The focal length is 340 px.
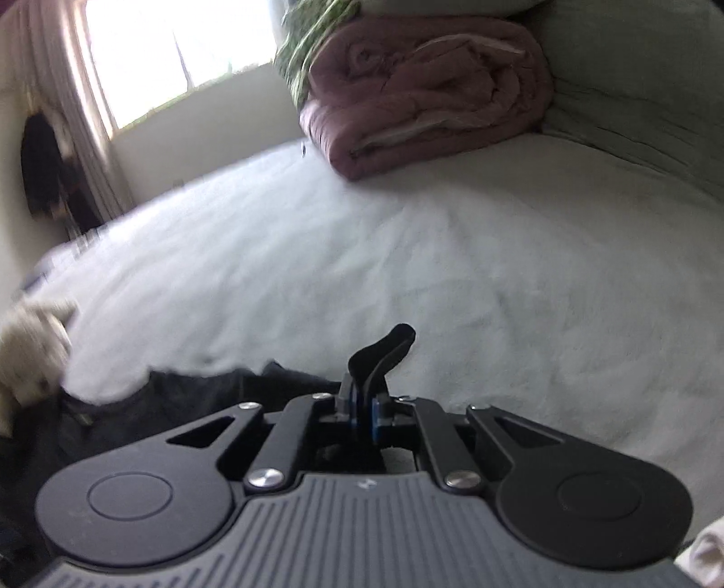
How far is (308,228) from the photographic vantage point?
0.455m

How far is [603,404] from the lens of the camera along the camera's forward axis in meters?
0.159

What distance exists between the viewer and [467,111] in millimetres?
557

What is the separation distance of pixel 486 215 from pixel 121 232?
3.731 ft

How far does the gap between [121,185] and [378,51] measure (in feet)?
7.333

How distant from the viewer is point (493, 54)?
19.49 inches

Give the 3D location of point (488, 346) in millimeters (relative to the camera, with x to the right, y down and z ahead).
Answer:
(85, 31, 220)

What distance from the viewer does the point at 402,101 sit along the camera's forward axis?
0.537 metres

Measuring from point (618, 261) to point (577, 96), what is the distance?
19.34 inches

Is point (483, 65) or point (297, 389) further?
point (483, 65)

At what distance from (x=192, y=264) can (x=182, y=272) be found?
0.86 inches

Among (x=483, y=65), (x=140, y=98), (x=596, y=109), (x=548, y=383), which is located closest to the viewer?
(x=548, y=383)

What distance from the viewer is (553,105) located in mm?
560

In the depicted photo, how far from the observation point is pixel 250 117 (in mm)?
1867

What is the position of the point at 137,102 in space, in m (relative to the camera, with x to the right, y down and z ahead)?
(-1.621, -1.420, 1.680)

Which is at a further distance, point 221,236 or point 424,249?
point 221,236

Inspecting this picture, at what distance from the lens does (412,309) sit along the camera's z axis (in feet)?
0.886
